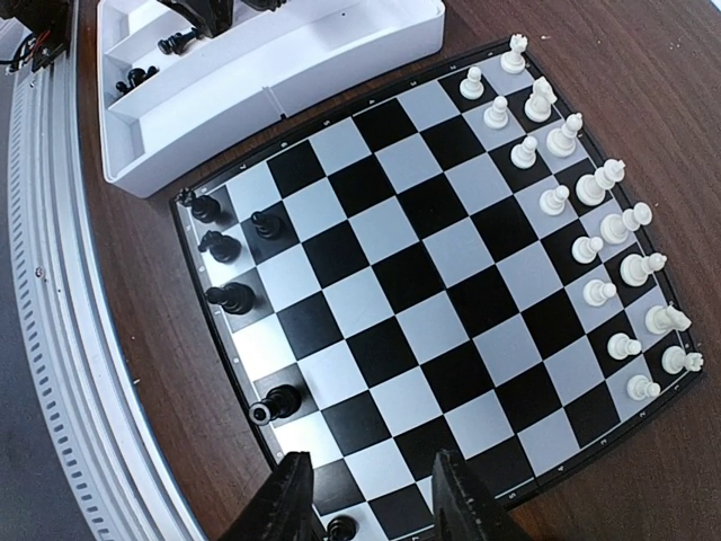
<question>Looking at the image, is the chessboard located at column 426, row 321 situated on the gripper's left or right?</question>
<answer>Going by the photo, right.</answer>
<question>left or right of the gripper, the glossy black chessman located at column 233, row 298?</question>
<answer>Left!</answer>
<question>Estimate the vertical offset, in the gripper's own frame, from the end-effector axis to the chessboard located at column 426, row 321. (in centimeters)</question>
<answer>You'd move 2.5 centimeters down.</answer>
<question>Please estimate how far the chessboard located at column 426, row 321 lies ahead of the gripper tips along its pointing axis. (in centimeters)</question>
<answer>Approx. 11.8 centimeters.</answer>
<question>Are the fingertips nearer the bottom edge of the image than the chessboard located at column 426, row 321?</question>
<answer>Yes.</answer>
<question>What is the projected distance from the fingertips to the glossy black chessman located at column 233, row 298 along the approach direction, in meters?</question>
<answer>0.124 meters in the pointing direction.</answer>
